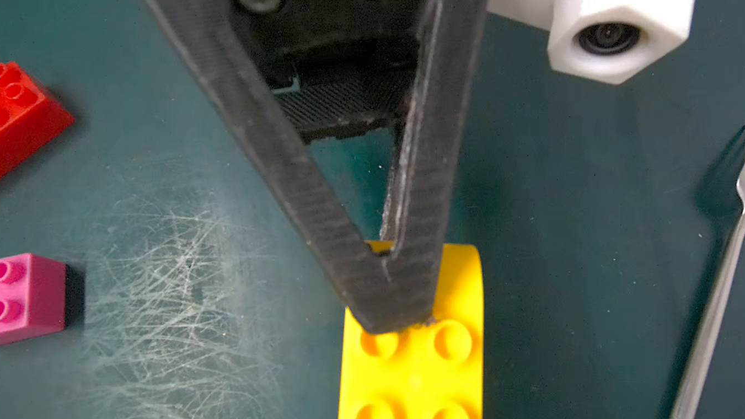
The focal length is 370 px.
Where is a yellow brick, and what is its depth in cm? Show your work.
Position in the image: (409, 405)
Opposite edges: (342, 375), (482, 380)
Span in pixels = √((482 - 342)² + (380 - 375)²) = 140 px
Actual span ≈ 3.2 cm
Distance from the camera = focal length · actual span / span in pixels = 370 · 3.2 / 140 = 8.5 cm
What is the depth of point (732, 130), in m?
0.218
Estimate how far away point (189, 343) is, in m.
0.177
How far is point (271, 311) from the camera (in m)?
0.182
